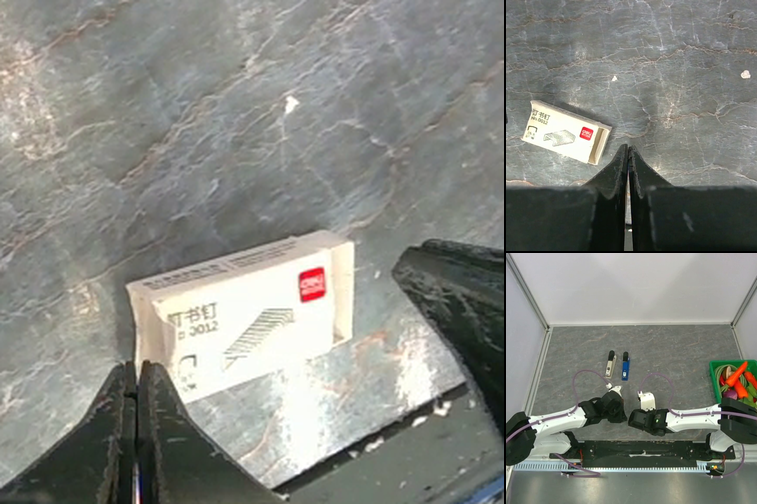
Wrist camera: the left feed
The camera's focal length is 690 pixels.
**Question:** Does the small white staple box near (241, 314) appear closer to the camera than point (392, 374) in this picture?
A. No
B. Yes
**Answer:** B

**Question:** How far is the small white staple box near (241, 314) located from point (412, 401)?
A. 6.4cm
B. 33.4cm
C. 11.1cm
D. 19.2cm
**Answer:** C

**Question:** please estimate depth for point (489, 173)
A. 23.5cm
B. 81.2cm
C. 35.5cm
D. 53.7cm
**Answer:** A

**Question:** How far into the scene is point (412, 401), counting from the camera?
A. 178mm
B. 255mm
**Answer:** B

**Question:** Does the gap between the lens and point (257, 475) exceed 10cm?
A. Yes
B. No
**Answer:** A

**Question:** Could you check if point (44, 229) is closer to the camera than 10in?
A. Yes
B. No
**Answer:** A

